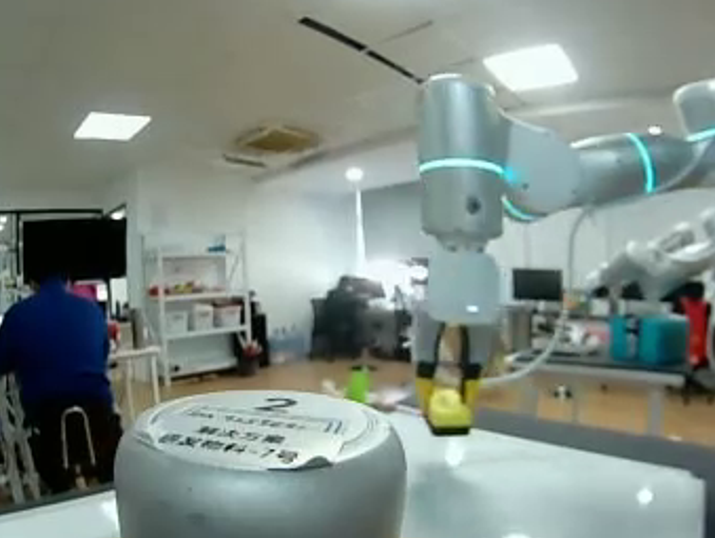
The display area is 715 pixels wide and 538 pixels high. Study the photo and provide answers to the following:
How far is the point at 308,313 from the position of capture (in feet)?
19.476

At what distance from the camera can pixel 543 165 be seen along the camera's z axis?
47.0 cm

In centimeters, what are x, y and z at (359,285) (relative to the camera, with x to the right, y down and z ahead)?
(2.9, 22.1, 589.5)

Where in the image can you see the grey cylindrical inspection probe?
(256, 528)

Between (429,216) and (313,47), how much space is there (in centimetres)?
275.9

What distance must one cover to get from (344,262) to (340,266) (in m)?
0.092

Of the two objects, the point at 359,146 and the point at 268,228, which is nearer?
the point at 359,146

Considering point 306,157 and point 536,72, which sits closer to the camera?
point 536,72

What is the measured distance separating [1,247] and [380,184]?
5144 millimetres

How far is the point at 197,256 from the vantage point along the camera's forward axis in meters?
5.029

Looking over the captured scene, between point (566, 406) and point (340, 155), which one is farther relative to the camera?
point (340, 155)

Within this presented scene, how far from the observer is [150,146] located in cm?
423.7

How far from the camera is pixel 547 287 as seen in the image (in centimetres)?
473.5

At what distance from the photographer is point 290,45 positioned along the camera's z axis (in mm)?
2753

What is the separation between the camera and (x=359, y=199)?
6.344 m

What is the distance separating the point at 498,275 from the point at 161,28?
268.1cm

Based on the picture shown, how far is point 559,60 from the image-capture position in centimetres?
277.3

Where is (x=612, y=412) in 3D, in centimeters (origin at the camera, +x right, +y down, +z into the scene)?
(202.3, 97.0, 292.6)
